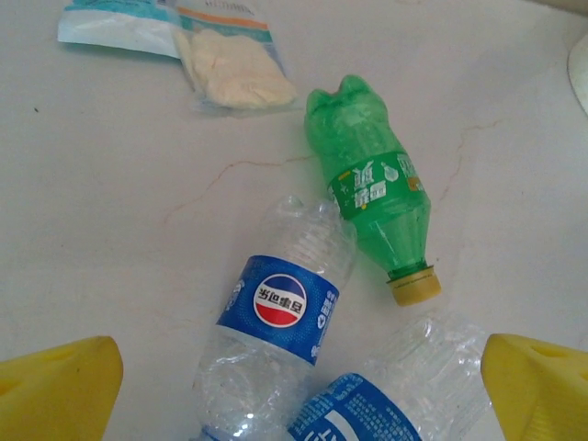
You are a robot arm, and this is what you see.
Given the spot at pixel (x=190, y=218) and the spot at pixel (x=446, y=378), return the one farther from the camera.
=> spot at pixel (x=190, y=218)
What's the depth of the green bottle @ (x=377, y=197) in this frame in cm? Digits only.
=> 22.2
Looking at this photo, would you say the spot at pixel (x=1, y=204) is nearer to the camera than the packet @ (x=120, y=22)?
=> yes
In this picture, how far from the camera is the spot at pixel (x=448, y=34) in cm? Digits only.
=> 40.7
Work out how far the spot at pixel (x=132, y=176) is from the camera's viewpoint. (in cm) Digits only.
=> 23.6
